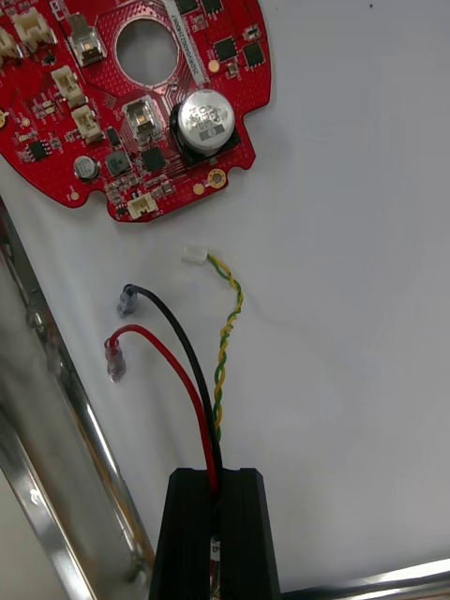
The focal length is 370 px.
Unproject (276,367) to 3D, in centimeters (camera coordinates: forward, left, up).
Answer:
(14.5, -2.3, -2.6)

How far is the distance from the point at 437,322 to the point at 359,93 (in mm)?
87

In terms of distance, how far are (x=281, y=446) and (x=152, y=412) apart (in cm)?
5.6

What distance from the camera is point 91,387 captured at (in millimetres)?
150

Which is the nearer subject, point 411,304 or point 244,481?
point 244,481

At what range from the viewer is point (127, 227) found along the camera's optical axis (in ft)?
0.430

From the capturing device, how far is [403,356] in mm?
143

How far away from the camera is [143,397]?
0.150m

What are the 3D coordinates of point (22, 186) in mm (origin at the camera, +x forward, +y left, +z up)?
(127, 68, 39)

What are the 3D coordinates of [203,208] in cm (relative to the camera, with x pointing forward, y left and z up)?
(12.9, 0.5, 3.2)

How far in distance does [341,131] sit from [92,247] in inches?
3.71

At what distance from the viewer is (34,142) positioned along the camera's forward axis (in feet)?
0.361

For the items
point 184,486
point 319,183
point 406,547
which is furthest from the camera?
point 406,547

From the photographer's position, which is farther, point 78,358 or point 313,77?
point 78,358

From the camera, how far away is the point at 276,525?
0.167 metres

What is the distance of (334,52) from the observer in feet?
0.376

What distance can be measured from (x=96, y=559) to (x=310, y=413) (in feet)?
0.335

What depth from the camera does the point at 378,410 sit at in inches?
5.91

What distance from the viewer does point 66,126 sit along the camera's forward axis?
11.1 centimetres

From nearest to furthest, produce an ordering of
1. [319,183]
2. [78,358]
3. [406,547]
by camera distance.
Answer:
[319,183], [78,358], [406,547]

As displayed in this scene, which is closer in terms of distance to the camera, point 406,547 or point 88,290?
point 88,290

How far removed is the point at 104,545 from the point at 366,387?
0.123 m

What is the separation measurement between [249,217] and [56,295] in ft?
0.253
